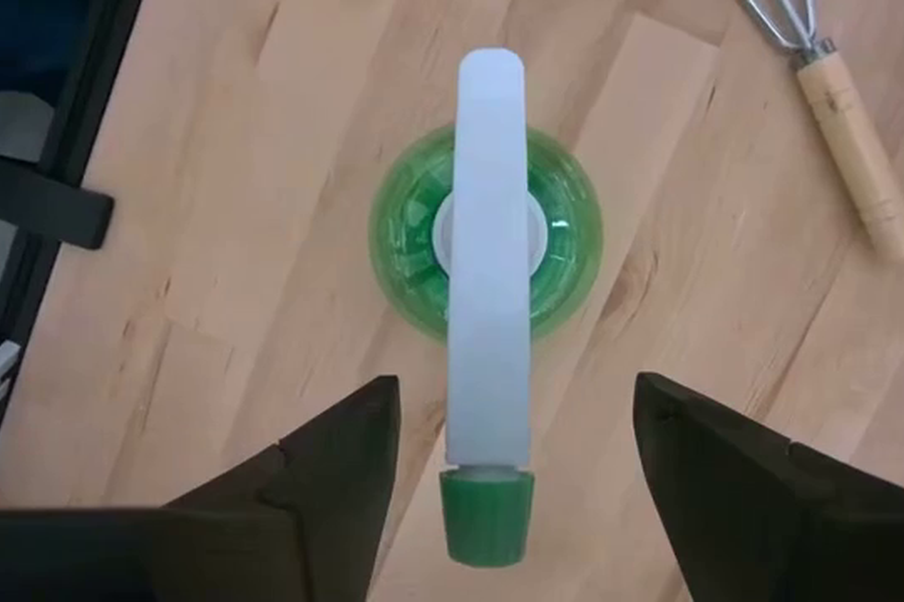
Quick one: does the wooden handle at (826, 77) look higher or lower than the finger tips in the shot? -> higher
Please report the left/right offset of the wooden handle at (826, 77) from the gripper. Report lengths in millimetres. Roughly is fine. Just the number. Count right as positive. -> 138
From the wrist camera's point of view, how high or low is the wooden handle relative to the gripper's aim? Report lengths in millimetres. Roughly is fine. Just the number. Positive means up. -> 65
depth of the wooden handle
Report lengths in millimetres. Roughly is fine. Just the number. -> 224
